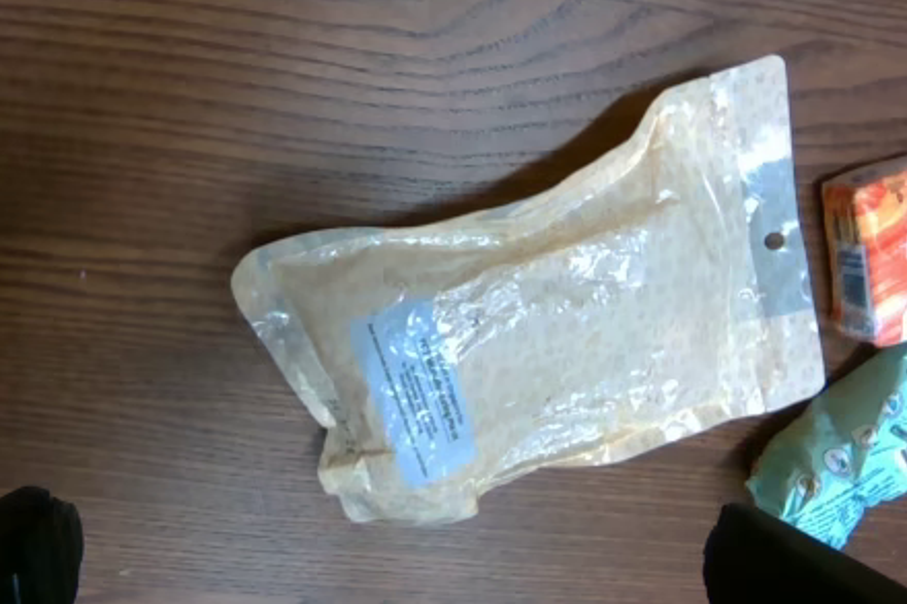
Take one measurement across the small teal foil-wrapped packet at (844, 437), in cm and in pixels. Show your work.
Physical size ~ 5.8 cm
Edges: (819, 396), (882, 500)
Apparent size = sqrt((882 - 819)**2 + (500 - 396)**2) = 122 px
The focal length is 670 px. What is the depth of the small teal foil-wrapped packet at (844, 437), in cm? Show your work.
Distance = focal length * physical size / apparent size = 670 * 5.8 / 122 = 31.9 cm
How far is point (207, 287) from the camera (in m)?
0.279
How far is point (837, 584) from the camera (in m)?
0.069
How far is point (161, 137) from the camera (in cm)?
26.3
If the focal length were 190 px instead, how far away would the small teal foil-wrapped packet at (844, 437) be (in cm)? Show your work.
Distance = focal length * physical size / apparent size = 190 * 5.8 / 122 = 9.0 cm
